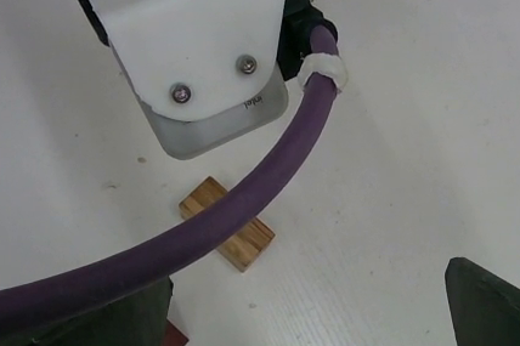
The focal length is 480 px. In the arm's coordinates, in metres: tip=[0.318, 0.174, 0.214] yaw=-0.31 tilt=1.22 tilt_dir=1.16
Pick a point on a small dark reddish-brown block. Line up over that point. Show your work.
Small dark reddish-brown block: pixel (174, 340)
Spot straight below the gripper: (245, 328)
Error right in the image ≈ -0.045 m
Error up in the image ≈ -0.009 m
Image right, in the arm's axes = (cos(yaw), sin(yaw)) = (cos(-0.31), sin(-0.31)) = (0.952, -0.305)
Image up, in the arm's axes = (-sin(yaw), cos(yaw)) = (0.305, 0.952)
Move = error right × image right + error up × image up = -0.045 × (0.952, -0.305) + (-0.009) × (0.305, 0.952) = (-0.046, 0.005) m
New position = tip + move = (0.318, 0.174) + (-0.046, 0.005) = (0.272, 0.179) m
Length of the move = √((-0.046)² + 0.005²) = 0.046 m
Lined up to begin with (within 0.02 m)? 0.046 ≥ 0.02, so no
